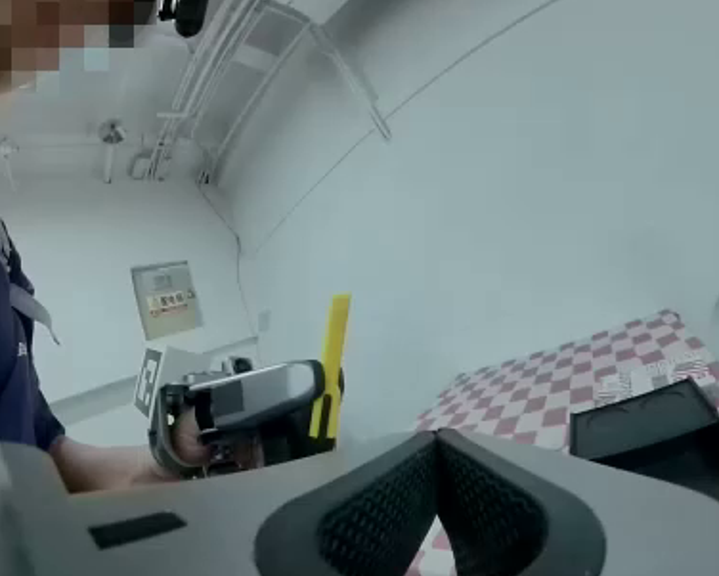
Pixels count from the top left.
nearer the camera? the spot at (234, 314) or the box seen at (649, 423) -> Should be the box seen at (649, 423).
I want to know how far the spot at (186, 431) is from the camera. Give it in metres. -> I'd estimate 0.213 m.
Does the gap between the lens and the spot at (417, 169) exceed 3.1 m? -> Nope.
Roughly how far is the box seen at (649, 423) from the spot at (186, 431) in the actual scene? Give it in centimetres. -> They're about 59.7 cm apart.
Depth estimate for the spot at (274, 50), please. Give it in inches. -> The depth is 69.0 in.
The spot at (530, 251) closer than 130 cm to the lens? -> Yep.
